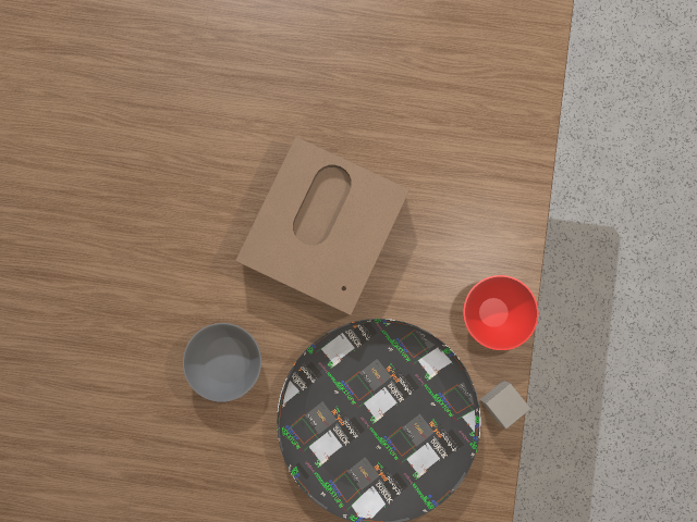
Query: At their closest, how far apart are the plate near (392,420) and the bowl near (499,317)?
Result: Around 32 mm.
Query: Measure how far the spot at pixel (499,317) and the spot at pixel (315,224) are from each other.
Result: Around 286 mm.
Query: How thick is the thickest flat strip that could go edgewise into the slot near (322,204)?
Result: Around 50 mm.
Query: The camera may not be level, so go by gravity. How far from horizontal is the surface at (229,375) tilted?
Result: Around 0°.
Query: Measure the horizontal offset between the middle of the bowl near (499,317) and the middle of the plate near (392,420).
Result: Around 216 mm.
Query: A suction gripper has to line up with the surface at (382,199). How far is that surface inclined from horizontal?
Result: Around 0°.
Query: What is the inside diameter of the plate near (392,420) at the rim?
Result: Around 268 mm.
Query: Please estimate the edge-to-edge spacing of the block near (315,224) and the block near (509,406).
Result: Around 212 mm.
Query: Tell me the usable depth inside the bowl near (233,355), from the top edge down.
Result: Around 38 mm.
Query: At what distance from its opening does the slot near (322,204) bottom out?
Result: Around 15 mm.
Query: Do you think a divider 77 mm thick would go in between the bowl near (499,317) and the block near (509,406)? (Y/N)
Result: N.
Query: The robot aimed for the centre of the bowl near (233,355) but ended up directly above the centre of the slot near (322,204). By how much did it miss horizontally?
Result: Around 246 mm.
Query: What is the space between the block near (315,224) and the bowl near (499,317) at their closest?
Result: Around 129 mm.
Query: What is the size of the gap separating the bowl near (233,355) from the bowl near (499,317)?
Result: Around 273 mm.
